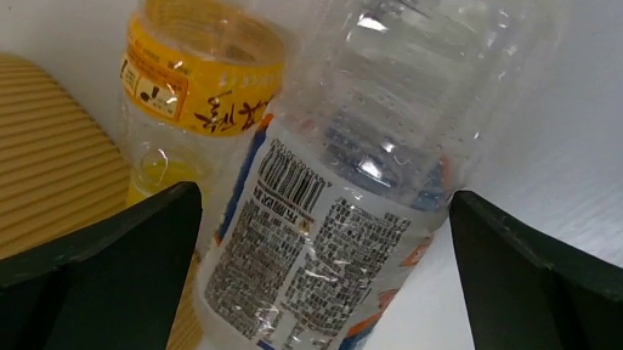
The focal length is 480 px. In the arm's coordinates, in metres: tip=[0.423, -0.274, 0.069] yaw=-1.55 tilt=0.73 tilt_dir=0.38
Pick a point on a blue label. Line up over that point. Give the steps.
Blue label: at (355, 199)
Spot straight below the gripper: (323, 196)
Error right in the image ≈ 0.014 m
Error up in the image ≈ 0.005 m
Image right, in the arm's axes = (cos(yaw), sin(yaw)) = (cos(-1.55), sin(-1.55)) = (0.021, -1.000)
Image up, in the arm's axes = (-sin(yaw), cos(yaw)) = (1.000, 0.021)
Move = error right × image right + error up × image up = 0.014 × (0.021, -1.000) + 0.005 × (1.000, 0.021) = (0.005, -0.014) m
Goal = tip + move = (0.423, -0.274) + (0.005, -0.014) = (0.428, -0.288) m
Length of the move = √(0.005² + (-0.014)²) = 0.015 m
Already lined up (within 0.02 m)? 0.015 < 0.02, so yes
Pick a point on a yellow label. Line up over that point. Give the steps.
Yellow label: at (198, 79)
Spot straight below the gripper: (323, 196)
Error right in the image ≈ -0.041 m
Error up in the image ≈ 0.035 m
Image right, in the arm's axes = (cos(yaw), sin(yaw)) = (cos(-1.55), sin(-1.55)) = (0.021, -1.000)
Image up, in the arm's axes = (-sin(yaw), cos(yaw)) = (1.000, 0.021)
Move = error right × image right + error up × image up = -0.041 × (0.021, -1.000) + 0.035 × (1.000, 0.021) = (0.034, 0.042) m
Goal = tip + move = (0.423, -0.274) + (0.034, 0.042) = (0.457, -0.232) m
Length of the move = √(0.034² + 0.042²) = 0.054 m
Already lined up (within 0.02 m)? 0.054 ≥ 0.02, so no
